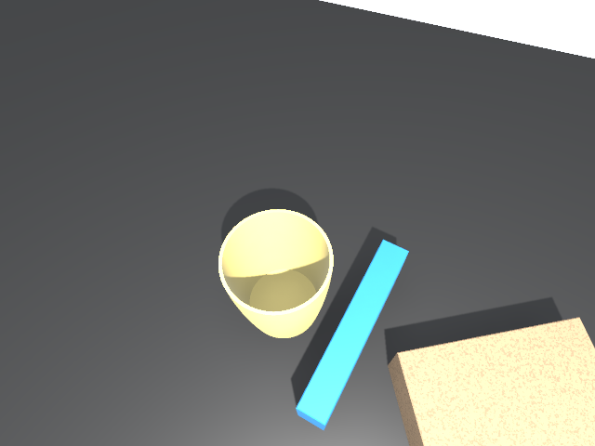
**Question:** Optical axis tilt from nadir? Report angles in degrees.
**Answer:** 28

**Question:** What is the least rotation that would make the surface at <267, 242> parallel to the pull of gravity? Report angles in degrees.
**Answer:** 5

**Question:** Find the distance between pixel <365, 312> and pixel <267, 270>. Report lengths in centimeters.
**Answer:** 10.6

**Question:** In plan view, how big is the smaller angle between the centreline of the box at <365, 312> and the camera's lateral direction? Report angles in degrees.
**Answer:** 61

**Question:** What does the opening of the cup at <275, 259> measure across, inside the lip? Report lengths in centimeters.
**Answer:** 7.8

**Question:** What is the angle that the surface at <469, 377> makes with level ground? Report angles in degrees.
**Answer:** 0

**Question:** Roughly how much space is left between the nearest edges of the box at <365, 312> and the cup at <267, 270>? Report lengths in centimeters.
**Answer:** 1.9

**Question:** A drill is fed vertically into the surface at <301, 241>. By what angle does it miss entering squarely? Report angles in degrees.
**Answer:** 85

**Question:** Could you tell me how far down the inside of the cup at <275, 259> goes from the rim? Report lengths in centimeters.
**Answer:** 9.3

